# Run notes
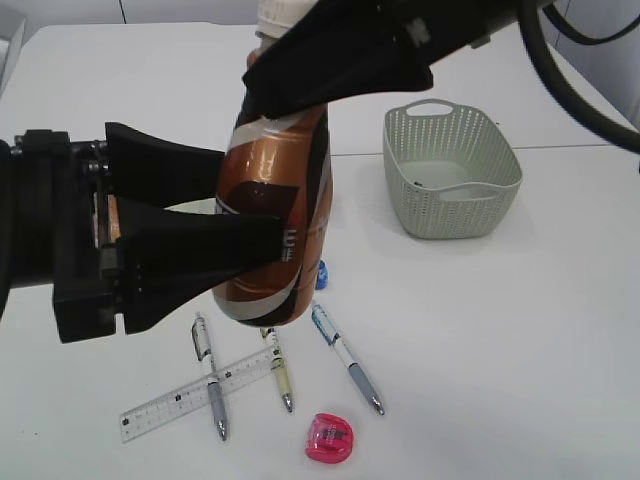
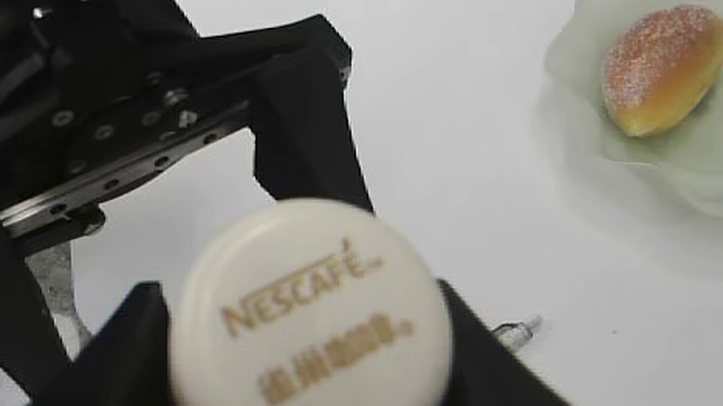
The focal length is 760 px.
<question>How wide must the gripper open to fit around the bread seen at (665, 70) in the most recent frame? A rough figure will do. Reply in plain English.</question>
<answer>0.07 m or so.</answer>
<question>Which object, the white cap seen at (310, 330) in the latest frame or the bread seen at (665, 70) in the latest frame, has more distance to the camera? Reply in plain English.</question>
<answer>The bread, I'd say.</answer>
